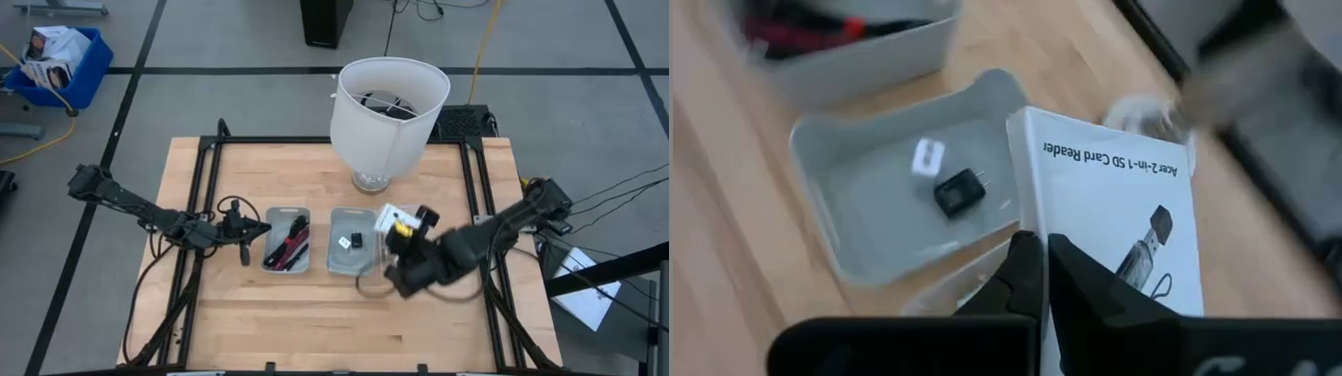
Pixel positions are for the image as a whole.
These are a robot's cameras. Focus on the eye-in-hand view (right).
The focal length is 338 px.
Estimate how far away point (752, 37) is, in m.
0.309
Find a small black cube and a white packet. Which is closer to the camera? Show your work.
Small black cube: pixel (957, 193), depth ≈ 31.6 cm
White packet: pixel (1107, 209), depth ≈ 13.2 cm
Compare the depths: 13.2 < 31.6
Answer: white packet
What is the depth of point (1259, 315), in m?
0.451
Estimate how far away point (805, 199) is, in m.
0.298
